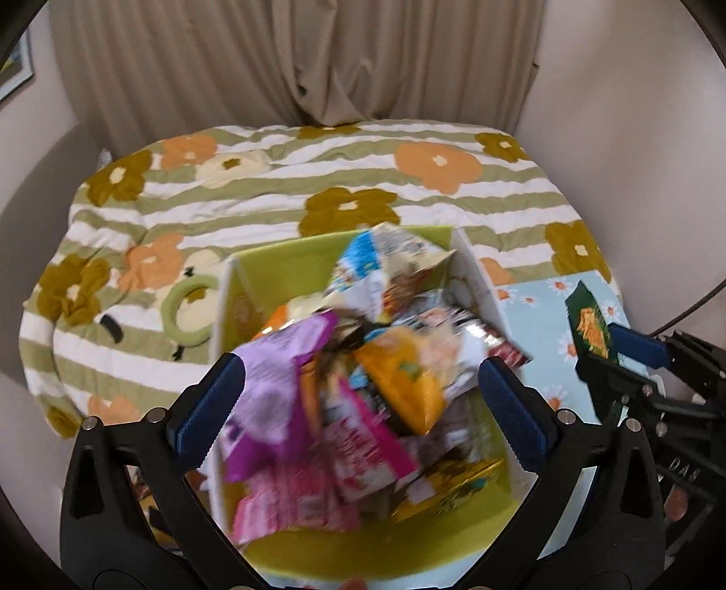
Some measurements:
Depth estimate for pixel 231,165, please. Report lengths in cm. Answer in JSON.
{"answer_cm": 86.7}
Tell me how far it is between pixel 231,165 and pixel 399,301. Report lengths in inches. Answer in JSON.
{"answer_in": 35.1}
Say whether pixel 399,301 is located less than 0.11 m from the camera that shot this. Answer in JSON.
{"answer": false}
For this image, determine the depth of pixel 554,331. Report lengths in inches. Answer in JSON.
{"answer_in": 15.2}
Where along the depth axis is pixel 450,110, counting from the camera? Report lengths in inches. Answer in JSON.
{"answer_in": 46.3}
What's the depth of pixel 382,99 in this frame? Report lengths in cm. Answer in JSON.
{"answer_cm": 106.1}
